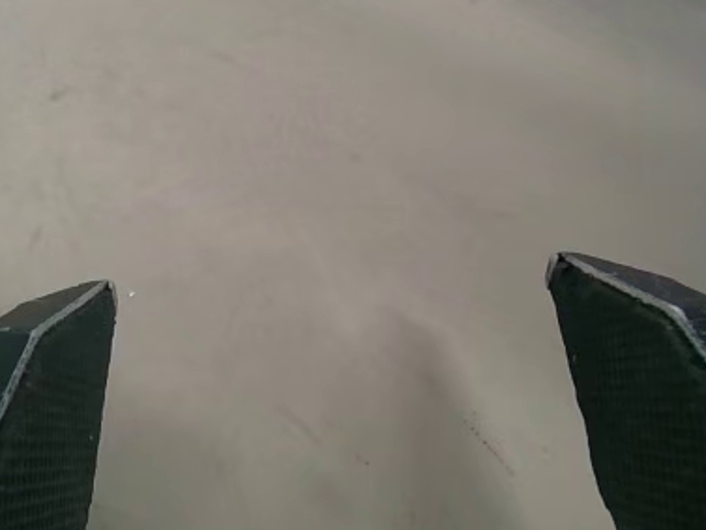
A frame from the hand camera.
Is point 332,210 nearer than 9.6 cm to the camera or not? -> No
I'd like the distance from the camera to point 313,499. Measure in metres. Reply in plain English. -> The distance from the camera to point 313,499 is 0.108 m.
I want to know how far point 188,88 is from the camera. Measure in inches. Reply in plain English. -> The z-distance from the camera to point 188,88 is 6.1 in.
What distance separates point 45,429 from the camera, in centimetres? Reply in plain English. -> From where the picture was taken, point 45,429 is about 7.0 cm away.
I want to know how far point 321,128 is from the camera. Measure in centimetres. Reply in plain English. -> From where the picture was taken, point 321,128 is about 15.8 cm away.
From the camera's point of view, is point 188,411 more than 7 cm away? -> Yes
